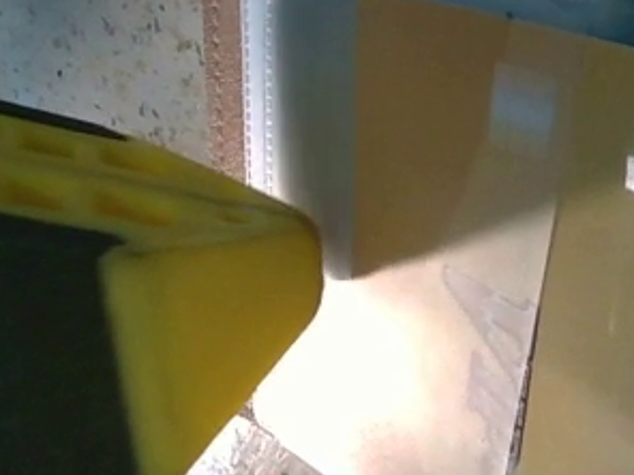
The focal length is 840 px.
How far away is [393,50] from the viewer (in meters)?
0.117

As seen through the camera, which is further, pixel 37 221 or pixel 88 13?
pixel 88 13

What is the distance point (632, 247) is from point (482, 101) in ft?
0.089

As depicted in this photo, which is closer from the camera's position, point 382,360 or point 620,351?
point 620,351

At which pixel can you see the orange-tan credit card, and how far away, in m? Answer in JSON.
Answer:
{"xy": [609, 279], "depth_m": 0.103}

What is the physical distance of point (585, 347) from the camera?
10.9 cm

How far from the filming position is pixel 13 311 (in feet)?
0.313

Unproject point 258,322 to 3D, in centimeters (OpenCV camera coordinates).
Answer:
(-0.8, 1.2, 11.7)

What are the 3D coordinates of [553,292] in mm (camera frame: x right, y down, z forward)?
(32, 7, 110)

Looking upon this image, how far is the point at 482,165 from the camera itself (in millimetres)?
112

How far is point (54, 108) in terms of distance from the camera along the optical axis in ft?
0.663

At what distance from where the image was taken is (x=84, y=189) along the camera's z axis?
11.2 cm

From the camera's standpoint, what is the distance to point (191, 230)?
11.0 cm

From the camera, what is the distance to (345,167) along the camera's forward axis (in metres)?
0.131

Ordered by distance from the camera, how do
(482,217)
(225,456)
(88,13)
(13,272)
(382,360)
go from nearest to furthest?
(13,272), (482,217), (382,360), (88,13), (225,456)

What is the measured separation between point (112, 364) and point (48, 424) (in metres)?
0.010

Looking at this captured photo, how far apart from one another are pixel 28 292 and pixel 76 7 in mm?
102

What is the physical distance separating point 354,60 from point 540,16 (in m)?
0.032
